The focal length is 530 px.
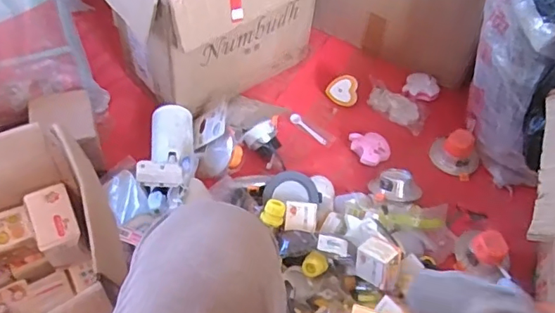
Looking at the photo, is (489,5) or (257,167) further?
(257,167)

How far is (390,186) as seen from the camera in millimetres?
981

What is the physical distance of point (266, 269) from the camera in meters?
0.421

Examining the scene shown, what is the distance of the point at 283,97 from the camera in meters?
1.157

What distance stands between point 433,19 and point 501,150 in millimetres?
296

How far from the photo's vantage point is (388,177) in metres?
0.987

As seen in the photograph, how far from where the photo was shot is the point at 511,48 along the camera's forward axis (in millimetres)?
866

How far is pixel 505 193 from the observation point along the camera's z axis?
105.9 cm

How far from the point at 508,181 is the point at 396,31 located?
38.9 centimetres

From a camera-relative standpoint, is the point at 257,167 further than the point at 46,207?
Yes

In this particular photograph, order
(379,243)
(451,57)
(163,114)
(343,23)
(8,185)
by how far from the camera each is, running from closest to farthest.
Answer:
1. (8,185)
2. (379,243)
3. (163,114)
4. (451,57)
5. (343,23)

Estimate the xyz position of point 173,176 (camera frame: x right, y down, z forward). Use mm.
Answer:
(-167, 32, 847)

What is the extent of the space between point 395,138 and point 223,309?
0.816m

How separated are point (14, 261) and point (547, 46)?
82.2cm

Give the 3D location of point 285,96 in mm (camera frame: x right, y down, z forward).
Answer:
(17, -131, 1160)

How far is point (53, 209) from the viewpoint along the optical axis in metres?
0.687

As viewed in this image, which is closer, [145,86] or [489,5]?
[489,5]

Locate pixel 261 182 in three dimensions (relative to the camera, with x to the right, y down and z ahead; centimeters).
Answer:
(-2.9, 4.6, 93.8)

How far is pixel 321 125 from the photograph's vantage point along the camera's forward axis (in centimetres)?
112.2

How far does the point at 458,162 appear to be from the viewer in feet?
3.495

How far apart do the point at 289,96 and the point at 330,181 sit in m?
0.230

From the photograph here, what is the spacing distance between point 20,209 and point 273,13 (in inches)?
22.64

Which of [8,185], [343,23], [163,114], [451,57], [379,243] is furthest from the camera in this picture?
[343,23]
